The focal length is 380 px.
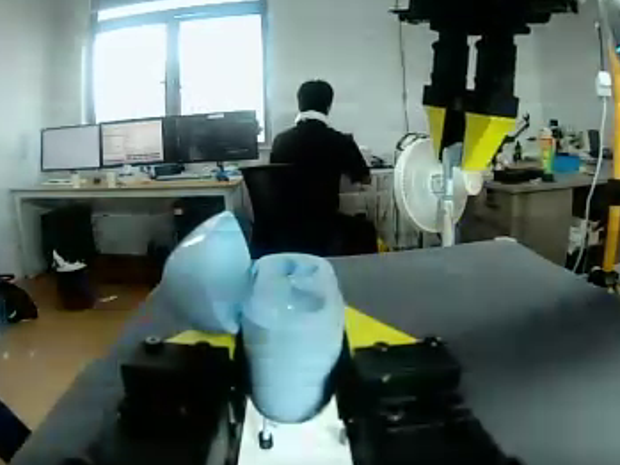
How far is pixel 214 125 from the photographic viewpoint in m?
2.441

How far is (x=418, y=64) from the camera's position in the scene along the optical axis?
8.825 feet

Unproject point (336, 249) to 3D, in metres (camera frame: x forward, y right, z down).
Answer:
(1.725, 0.122, 0.079)

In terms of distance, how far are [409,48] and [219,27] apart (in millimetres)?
1586

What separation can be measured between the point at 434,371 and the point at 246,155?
8.277 feet

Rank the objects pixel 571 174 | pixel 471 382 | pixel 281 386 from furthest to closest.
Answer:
1. pixel 571 174
2. pixel 471 382
3. pixel 281 386

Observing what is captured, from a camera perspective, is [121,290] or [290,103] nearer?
[121,290]

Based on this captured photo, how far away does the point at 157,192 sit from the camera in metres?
2.073

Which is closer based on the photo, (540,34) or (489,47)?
(489,47)

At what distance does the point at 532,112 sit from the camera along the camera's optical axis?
8.685ft

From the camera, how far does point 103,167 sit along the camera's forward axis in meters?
2.394

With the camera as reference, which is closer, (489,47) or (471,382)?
(489,47)

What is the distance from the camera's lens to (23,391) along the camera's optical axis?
3.758 ft

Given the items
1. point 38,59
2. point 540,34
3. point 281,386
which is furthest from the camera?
point 540,34

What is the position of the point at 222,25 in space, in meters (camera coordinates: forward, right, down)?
(2.678, -0.716, -1.687)

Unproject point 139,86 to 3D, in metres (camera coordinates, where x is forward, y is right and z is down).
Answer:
(2.742, -1.445, -1.198)

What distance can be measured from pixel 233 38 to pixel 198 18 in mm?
368

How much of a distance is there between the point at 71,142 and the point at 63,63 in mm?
874

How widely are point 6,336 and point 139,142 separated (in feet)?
5.326

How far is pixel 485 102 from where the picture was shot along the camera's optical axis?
0.573ft

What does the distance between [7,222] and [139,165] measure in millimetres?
1127

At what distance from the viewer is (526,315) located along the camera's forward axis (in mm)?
421

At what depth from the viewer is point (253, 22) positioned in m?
2.680
